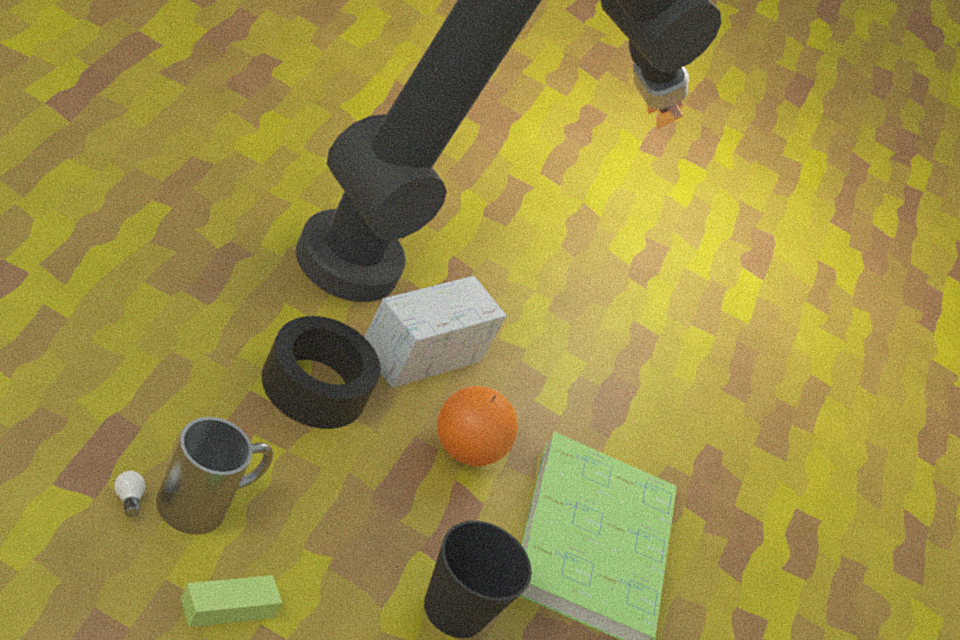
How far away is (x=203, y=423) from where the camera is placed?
1.469 metres

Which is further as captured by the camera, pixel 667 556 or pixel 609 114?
pixel 609 114

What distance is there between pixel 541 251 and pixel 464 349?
0.280 meters

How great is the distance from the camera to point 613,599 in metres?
1.598

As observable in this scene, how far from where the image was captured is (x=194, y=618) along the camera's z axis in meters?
1.405

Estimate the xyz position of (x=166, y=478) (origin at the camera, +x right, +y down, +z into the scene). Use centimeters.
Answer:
(-28.8, 14.5, 146.8)

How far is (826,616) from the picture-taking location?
1.733m

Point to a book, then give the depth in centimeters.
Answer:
[598, 540], 164.8 centimeters

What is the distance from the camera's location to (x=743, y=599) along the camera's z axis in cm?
170.2

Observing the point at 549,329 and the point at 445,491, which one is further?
the point at 549,329

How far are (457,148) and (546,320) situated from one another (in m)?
0.305

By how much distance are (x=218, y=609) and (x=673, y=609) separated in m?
0.497

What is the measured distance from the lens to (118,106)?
1875 mm

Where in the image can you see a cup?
(480, 570)

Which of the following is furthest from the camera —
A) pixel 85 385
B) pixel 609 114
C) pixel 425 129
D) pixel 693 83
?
pixel 693 83

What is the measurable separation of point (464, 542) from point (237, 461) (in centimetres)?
22.9

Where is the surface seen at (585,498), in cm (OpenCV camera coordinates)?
(11.1, 18.8, 168.4)

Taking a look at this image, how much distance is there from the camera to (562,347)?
1.879 metres

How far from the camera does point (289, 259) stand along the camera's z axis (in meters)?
1.803
